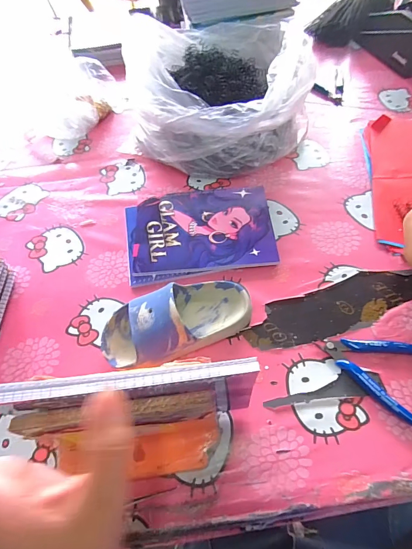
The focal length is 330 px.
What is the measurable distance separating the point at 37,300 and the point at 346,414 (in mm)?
400

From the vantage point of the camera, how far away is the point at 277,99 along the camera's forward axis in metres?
0.471

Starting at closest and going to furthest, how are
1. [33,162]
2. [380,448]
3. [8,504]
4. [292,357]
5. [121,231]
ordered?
[8,504], [380,448], [292,357], [121,231], [33,162]

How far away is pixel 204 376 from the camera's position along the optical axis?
223 mm

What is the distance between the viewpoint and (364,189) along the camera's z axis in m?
0.520

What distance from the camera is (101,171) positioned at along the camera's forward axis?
583 millimetres

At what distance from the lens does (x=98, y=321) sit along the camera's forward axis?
42.3cm

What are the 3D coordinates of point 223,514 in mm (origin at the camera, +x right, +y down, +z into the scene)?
(16, 218, 304)

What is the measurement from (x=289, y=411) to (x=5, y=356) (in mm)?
337

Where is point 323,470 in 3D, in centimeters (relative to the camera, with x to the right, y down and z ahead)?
(11.3, 18.7, 31.9)

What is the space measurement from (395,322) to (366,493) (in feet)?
0.617

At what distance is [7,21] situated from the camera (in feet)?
5.009

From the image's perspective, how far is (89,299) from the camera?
44.1cm

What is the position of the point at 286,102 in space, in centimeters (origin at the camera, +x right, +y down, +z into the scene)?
(11.7, -25.1, 48.8)

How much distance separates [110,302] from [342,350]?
0.291 m

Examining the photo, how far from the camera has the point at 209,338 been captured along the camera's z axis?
14.83 inches

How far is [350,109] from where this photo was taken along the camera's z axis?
639mm

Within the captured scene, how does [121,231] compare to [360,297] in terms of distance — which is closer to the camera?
[360,297]

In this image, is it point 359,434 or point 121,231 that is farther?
point 121,231

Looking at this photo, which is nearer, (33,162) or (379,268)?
(379,268)

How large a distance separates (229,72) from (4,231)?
1.406 feet

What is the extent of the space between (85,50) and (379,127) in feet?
2.174

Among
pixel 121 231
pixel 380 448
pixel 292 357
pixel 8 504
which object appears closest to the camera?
pixel 8 504
